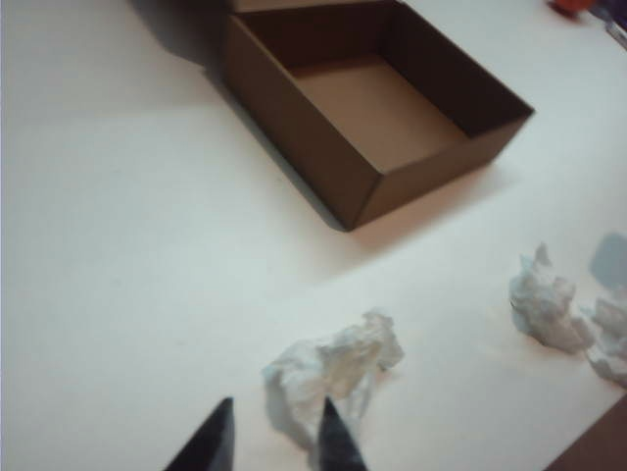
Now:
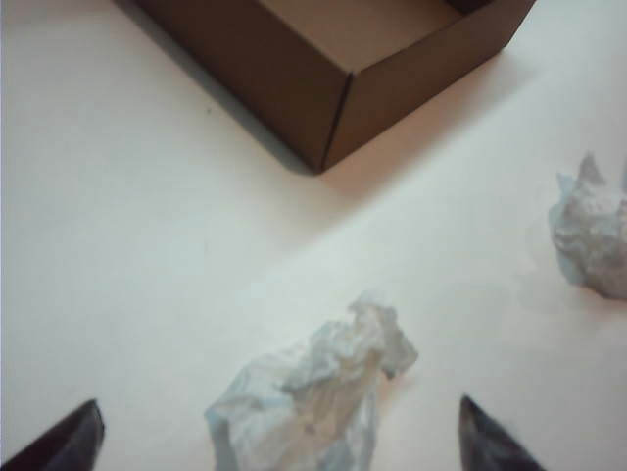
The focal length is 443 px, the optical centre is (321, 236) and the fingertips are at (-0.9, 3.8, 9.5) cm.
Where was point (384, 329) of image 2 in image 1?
[384, 330]
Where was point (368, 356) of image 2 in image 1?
[372, 345]
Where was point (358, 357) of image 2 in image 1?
[366, 342]
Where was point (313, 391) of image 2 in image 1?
[336, 359]
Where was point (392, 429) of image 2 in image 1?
[380, 403]
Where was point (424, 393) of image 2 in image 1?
[405, 385]
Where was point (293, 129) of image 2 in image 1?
[336, 199]
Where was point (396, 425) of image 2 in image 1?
[383, 401]
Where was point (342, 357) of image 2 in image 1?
[357, 339]
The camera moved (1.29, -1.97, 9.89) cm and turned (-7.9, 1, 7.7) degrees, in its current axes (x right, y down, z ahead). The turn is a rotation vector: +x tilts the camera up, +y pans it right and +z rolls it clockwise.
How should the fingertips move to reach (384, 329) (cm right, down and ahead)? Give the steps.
Match in image 1: (384, 330)
Lens distortion: small
Without the rotation = (384, 330) rotated by (7.9, -1, -7.7) degrees = (383, 259)
Disparity in y = 259 - 329 = -70 px
Pixels from centre = 259 - 236 = 23 px
Depth = (focal length * move down - pixels from centre * move ahead) / disparity = (443 * (-1.97) - 23 * 9.89) / (-70) = (-872.71 - 227.47) / (-70) = -1100.18 / (-70) = 15.7 cm
Right of the camera = (x - centre x) * depth / focal length = (384 - 321) * 15.7 / 443 = 2.2 cm
Down from the camera = (y - centre y) * depth / focal length = (329 - 236) * 15.7 / 443 = 3.3 cm
From the fingertips = (right, down, depth) - fingertips = (2.2, 3.3, 15.7) - (-0.9, 3.8, 9.5) = (3.1, -0.5, 6.2) cm
Between the fingers? no
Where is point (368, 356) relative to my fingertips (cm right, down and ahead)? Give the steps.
Match in image 1: (372, 345)
Lens distortion: small
Without the rotation = (372, 345) rotated by (7.9, -1, -7.7) degrees = (373, 275)
Disparity in y = 275 - 356 = -81 px
Pixels from centre = 275 - 236 = 39 px
Depth = (focal length * move down - pixels from centre * move ahead) / disparity = (443 * (-1.97) - 39 * 9.89) / (-81) = (-872.71 - 385.71) / (-81) = -1258.42 / (-81) = 15.5 cm
Right of the camera = (x - centre x) * depth / focal length = (368 - 321) * 15.5 / 443 = 1.6 cm
Down from the camera = (y - centre y) * depth / focal length = (356 - 236) * 15.5 / 443 = 4.2 cm
From the fingertips = (right, down, depth) - fingertips = (1.6, 4.2, 15.5) - (-0.9, 3.8, 9.5) = (2.5, 0.4, 6.0) cm
Between the fingers? no
